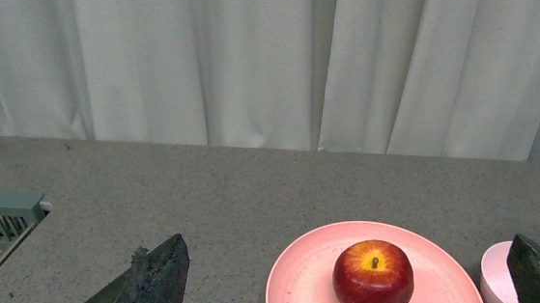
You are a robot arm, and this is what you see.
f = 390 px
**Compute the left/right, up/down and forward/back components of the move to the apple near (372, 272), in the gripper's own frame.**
5.1 cm to the right, 19.6 cm down, 19.3 cm forward.

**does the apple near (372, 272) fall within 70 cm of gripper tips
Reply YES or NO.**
YES.

